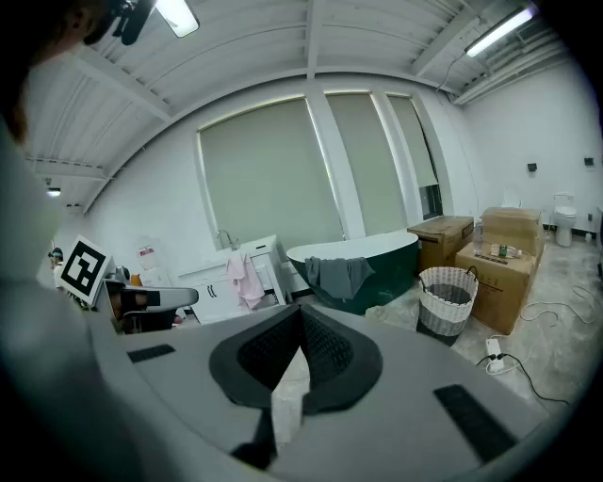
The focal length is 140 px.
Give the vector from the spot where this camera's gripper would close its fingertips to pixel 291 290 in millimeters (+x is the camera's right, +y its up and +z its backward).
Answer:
(-145, -562, -1483)

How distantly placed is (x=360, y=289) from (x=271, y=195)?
1328mm

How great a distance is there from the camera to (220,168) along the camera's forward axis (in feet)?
4.901

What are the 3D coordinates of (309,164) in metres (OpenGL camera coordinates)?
(0.056, 0.865, -1.573)

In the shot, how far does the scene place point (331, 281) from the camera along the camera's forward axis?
0.843 metres

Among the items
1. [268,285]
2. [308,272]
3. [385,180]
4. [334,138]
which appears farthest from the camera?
[385,180]

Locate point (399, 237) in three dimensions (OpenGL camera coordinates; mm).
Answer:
(1000, -3, -1354)

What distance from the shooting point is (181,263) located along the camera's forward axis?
145.4cm

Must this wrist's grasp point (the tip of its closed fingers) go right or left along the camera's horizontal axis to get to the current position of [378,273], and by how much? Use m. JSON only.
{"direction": "right", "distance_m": 0.545}

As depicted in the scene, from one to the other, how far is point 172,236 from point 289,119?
206.4 cm

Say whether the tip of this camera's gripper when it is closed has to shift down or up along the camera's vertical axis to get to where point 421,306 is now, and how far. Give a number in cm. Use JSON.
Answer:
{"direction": "down", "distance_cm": 36.3}

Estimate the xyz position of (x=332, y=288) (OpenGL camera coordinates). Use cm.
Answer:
(16.9, -31.5, -84.2)

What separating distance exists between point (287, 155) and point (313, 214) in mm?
760

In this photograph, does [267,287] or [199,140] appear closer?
[267,287]

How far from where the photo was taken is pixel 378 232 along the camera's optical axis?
1719 millimetres

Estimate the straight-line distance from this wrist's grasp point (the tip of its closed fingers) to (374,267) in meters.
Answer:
0.984

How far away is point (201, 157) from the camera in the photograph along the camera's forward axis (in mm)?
1436

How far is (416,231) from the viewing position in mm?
1193

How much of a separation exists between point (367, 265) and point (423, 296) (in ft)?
1.284

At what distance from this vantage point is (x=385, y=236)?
1495 millimetres

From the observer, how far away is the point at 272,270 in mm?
1094

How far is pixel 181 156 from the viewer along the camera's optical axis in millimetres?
1276

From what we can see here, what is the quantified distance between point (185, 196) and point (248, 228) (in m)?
0.868

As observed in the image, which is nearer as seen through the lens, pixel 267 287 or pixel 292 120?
pixel 267 287

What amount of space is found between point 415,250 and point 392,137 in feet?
4.929

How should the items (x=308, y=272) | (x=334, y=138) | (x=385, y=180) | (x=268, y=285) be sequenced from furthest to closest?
(x=385, y=180) > (x=334, y=138) > (x=268, y=285) > (x=308, y=272)

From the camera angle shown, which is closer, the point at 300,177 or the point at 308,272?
the point at 308,272
